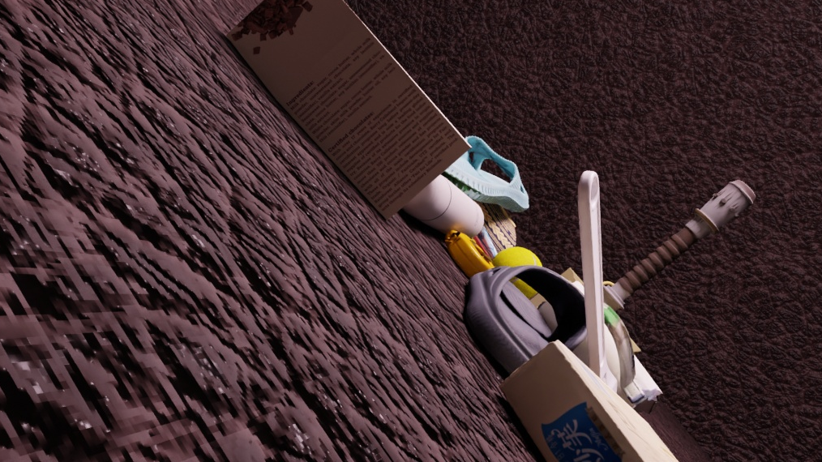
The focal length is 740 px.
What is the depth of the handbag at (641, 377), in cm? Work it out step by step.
Opposite edges: (569, 280), (656, 398)
Actual size parallel to the image plane ≈ 15.4 cm
Size in the image = √((656 − 569)² + (398 − 280)²) = 147 px
Distance from the camera = focal length × actual size ÷ size in the image = 740 × 15.4 ÷ 147 = 77.5 cm
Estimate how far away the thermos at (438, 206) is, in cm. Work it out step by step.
Opposite edges: (421, 190), (476, 235)
Actual size parallel to the image plane ≈ 7.8 cm
Size in the image = √((476 − 421)² + (235 − 190)²) = 71 px
Distance from the camera = focal length × actual size ÷ size in the image = 740 × 7.8 ÷ 71 = 81.3 cm
